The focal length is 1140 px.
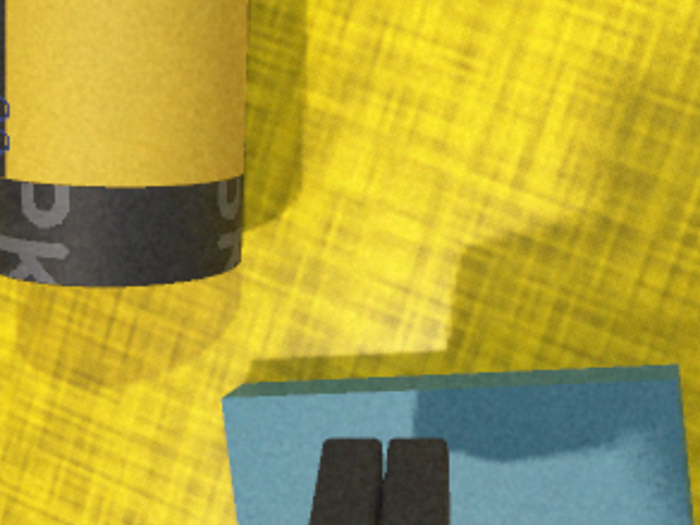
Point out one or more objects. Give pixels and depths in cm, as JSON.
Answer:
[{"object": "battery", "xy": [113, 27], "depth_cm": 13.7}]

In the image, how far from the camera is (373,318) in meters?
0.166

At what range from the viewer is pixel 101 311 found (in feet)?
0.595

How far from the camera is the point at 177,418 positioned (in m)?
0.180

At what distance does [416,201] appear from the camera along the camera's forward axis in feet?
0.528

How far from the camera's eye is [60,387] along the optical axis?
0.612ft

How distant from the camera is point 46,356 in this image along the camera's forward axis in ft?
0.611

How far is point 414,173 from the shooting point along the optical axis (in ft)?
0.526

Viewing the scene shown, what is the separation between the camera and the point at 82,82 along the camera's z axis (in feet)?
0.454
